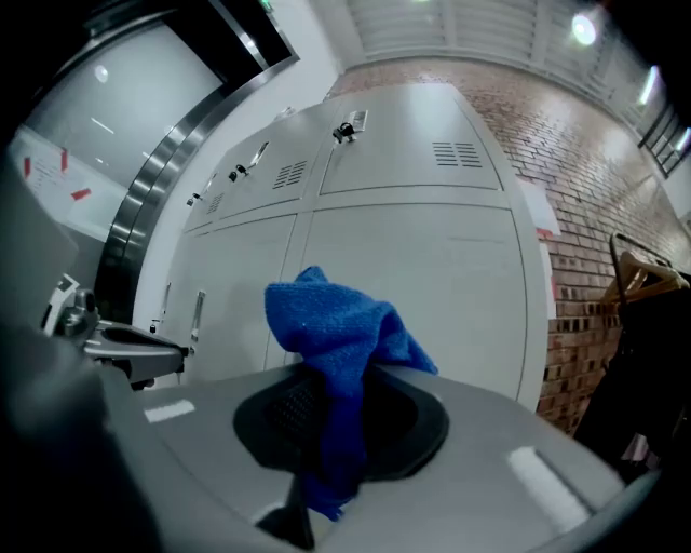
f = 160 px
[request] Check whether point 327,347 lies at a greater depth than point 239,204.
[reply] nope
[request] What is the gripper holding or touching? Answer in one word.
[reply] Cloth
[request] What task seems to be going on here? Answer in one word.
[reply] Cleaning
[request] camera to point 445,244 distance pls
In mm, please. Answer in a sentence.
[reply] The depth is 157 millimeters.
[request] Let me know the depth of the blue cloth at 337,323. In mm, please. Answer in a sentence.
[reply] The depth is 78 millimeters.
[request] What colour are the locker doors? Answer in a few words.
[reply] Light grey or off-white
